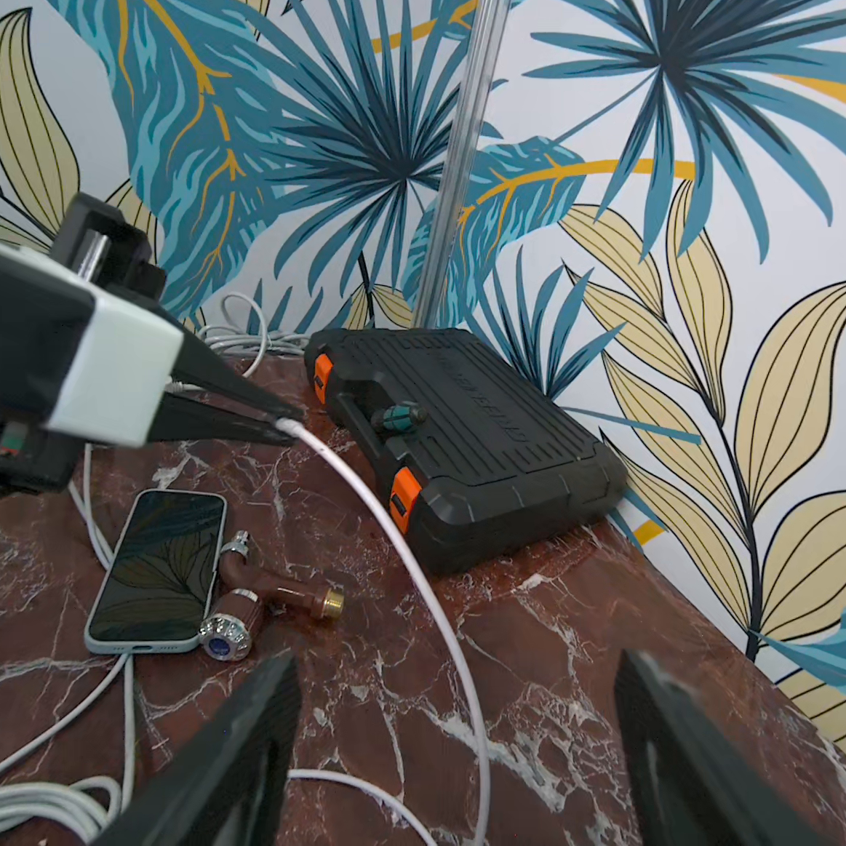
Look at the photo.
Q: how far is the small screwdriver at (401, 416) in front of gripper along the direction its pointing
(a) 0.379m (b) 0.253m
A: (a)
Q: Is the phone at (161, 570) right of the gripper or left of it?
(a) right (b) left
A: (b)
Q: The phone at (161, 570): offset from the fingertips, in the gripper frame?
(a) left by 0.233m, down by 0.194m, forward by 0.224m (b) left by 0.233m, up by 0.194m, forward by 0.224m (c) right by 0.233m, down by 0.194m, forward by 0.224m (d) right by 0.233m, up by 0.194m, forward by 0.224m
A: (a)
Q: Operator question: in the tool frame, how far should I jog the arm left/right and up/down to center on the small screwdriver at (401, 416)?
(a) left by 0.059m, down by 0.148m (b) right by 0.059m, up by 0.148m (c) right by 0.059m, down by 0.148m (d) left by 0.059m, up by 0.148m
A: (a)
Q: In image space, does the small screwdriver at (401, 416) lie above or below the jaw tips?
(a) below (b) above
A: (b)
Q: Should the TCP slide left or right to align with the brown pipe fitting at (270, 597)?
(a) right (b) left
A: (b)
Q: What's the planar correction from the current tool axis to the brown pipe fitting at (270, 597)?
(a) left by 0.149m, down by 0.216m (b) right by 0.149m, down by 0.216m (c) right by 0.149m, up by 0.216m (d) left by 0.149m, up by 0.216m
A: (a)
